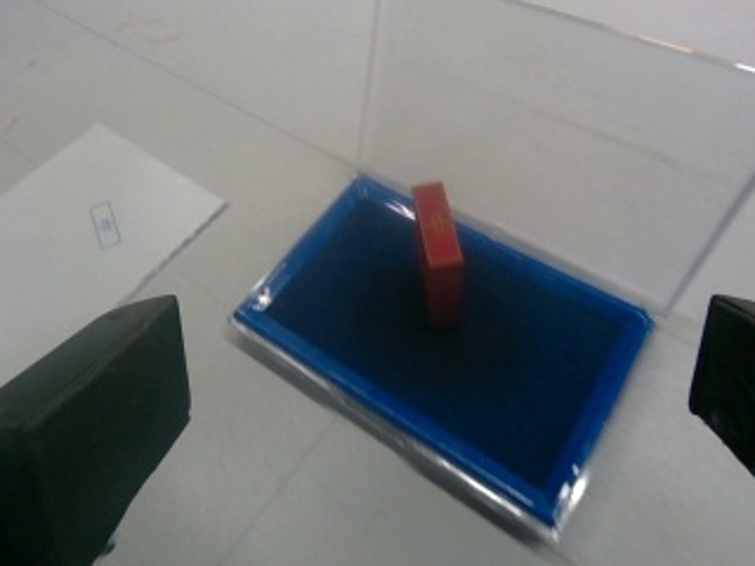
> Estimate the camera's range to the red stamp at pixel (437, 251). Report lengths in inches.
I'd estimate 6.1 inches.
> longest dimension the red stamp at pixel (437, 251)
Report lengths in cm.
Around 5.2 centimeters, longest side.
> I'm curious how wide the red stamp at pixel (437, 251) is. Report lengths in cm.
1.2 centimeters, roughly.
